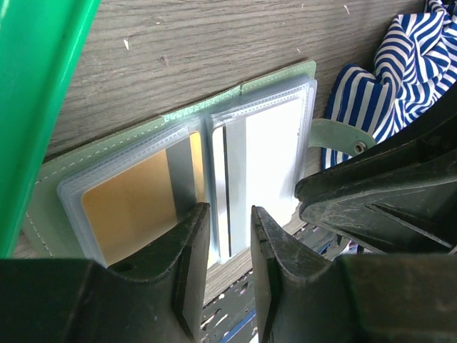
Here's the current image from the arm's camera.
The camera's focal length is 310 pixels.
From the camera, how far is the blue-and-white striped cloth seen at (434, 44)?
25.4 cm.
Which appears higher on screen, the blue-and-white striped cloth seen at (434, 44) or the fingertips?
The blue-and-white striped cloth seen at (434, 44).
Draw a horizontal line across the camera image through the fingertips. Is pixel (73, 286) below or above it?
Below.
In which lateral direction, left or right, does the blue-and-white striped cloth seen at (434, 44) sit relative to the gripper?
Right.
